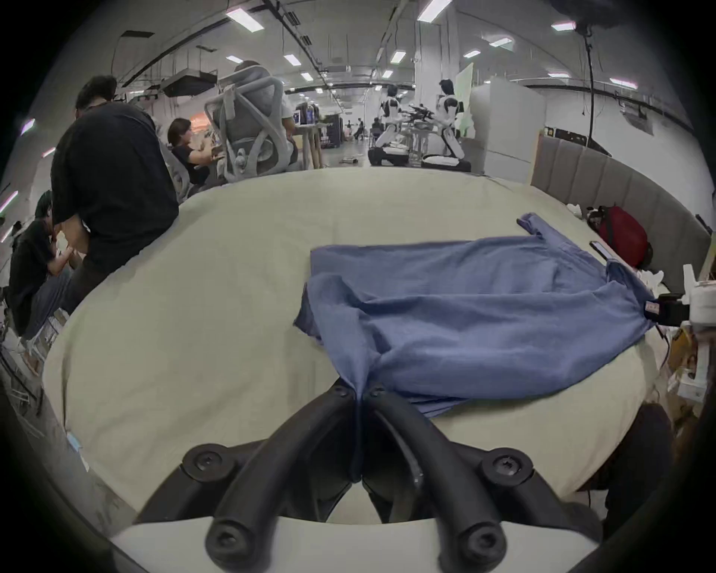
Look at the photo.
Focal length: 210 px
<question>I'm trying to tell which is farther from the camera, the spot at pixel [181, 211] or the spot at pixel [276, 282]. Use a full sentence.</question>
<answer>Of the spot at pixel [181, 211] and the spot at pixel [276, 282], the one farther from the camera is the spot at pixel [181, 211].</answer>
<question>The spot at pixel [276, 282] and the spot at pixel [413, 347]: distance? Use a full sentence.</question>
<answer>The direct distance between the spot at pixel [276, 282] and the spot at pixel [413, 347] works out to 19.6 centimeters.</answer>
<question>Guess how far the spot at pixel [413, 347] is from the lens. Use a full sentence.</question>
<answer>In camera coordinates, the spot at pixel [413, 347] has a depth of 14.5 centimeters.</answer>
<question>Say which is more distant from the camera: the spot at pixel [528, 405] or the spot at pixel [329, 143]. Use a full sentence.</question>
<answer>In terms of distance to the camera, between the spot at pixel [528, 405] and the spot at pixel [329, 143] the larger belongs to the spot at pixel [329, 143].</answer>
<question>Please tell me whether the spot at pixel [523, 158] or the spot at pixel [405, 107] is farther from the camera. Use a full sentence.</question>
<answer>Depth comparison of the spot at pixel [523, 158] and the spot at pixel [405, 107]: the farther is the spot at pixel [405, 107].</answer>
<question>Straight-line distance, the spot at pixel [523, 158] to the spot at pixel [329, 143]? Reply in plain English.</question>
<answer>Straight-line distance, the spot at pixel [523, 158] to the spot at pixel [329, 143]: 523.3 centimeters.</answer>
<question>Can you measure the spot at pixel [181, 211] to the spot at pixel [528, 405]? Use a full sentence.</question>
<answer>Going straight from the spot at pixel [181, 211] to the spot at pixel [528, 405] covers 111.5 centimeters.</answer>
